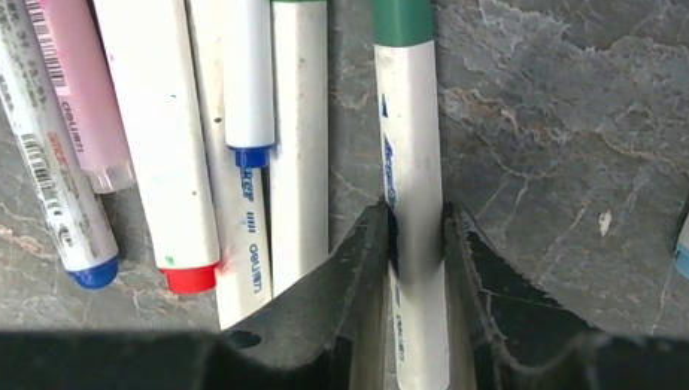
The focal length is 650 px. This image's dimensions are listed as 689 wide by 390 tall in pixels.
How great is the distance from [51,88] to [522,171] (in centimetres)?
10.5

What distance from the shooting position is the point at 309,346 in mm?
74

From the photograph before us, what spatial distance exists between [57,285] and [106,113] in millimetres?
53

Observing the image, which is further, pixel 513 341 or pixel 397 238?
pixel 397 238

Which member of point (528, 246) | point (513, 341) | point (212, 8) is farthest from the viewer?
point (528, 246)

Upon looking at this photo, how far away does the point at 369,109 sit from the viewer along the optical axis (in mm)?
145

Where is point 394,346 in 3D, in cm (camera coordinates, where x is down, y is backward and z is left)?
(3.8, -16.5, -1.3)

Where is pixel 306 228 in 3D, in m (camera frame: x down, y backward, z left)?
(0.007, -0.148, 0.008)

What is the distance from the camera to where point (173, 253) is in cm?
14.2

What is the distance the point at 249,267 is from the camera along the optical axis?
15.1cm

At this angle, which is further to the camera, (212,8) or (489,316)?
(212,8)

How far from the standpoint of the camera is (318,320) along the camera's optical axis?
0.276 ft

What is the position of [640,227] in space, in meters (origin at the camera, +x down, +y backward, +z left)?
(0.008, -0.146, -0.070)

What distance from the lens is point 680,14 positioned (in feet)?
0.417

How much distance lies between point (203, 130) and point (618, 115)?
0.296ft

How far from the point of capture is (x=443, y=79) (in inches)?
5.51

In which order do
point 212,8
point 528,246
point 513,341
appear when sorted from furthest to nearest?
point 528,246 > point 212,8 > point 513,341

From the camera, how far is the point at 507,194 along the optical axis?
5.81 inches

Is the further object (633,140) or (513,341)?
(633,140)

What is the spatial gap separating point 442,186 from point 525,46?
0.037m

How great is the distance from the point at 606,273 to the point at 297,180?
77 millimetres

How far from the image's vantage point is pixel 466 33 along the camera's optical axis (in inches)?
5.33

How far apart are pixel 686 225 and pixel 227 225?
10.3 cm
